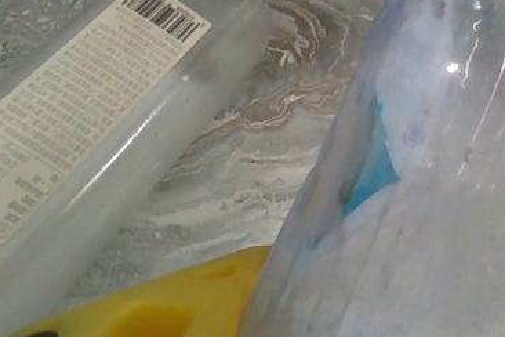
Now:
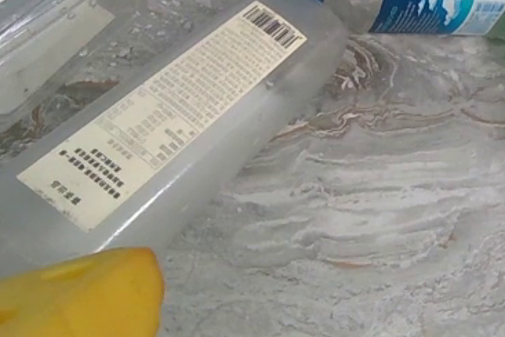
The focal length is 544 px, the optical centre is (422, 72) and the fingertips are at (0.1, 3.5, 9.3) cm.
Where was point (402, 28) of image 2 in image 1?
out of view
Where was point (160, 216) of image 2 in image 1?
[22, 291]
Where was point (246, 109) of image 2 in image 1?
[132, 130]
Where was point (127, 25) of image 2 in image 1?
out of view
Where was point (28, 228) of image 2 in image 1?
out of view
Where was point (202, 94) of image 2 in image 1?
[67, 122]
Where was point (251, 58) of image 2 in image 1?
[135, 62]
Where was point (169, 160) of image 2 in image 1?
[22, 220]
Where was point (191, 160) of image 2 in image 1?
[55, 214]
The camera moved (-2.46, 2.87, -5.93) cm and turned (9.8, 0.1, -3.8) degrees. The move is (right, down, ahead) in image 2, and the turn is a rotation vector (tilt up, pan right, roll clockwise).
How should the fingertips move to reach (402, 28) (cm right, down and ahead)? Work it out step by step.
In image 1: out of view, so can't triangulate
Estimated depth ~ 35.2 cm
Right of the camera = (x - centre x) * depth / focal length = (402 - 422) * 35.2 / 544 = -1.3 cm
Down from the camera = (y - centre y) * depth / focal length = (28 - 72) * 35.2 / 544 = -2.8 cm
From the fingertips = (right, down, depth) - fingertips = (-1.3, -2.8, 35.2) - (0.1, 3.5, 9.3) = (-1.4, -6.3, 25.9) cm
If I closed now, would that point be between the fingertips? no
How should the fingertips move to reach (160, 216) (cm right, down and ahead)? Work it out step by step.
In image 1: (22, 291)
Lens distortion: small
Corrected for the turn = (22, 291) rotated by (-9.8, -0.1, 3.8) degrees = (-32, 378)
Disparity in x = -32 - 160 = -192 px
Pixels from centre = -32 - 422 = -454 px
Depth = (focal length * move right - pixels from centre * move ahead) / disparity = (544 * (-2.46) - (-454) * (-5.93)) / (-192) = (-1338.24 - 2692.22) / (-192) = -4030.46 / (-192) = 21.0 cm
Right of the camera = (x - centre x) * depth / focal length = (160 - 422) * 21.0 / 544 = -10.1 cm
Down from the camera = (y - centre y) * depth / focal length = (216 - 72) * 21.0 / 544 = 5.6 cm
From the fingertips = (right, down, depth) - fingertips = (-10.1, 5.6, 21.0) - (0.1, 3.5, 9.3) = (-10.2, 2.1, 11.7) cm
If I closed now, would that point be between the fingertips? no
